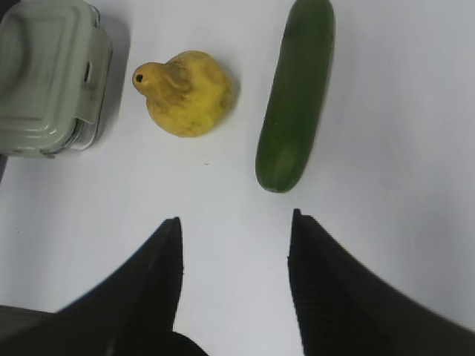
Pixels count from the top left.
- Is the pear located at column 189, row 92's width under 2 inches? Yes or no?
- no
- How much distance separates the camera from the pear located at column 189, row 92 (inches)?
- 11.1 inches
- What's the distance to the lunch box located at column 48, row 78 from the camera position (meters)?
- 0.315 meters
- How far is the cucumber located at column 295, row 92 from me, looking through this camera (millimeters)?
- 286 millimeters
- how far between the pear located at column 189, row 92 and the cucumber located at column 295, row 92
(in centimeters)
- 8.2 centimeters
